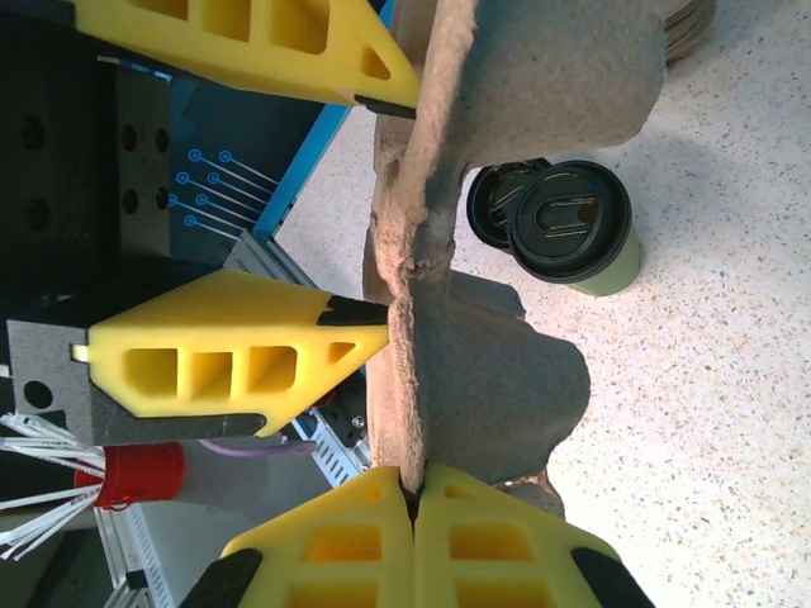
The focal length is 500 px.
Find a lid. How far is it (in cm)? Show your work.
Location: (570, 224)
Edges: (544, 279), (598, 164)
Size in pixels = √((598 − 544)² + (279 − 164)²) = 127 px
Physical size ≈ 8.7 cm
Depth = focal length × physical size ÷ size in pixels = 500 × 8.7 ÷ 127 = 34.3 cm
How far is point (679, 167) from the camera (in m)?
0.420
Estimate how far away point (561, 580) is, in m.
0.056
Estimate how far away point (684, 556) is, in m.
0.357
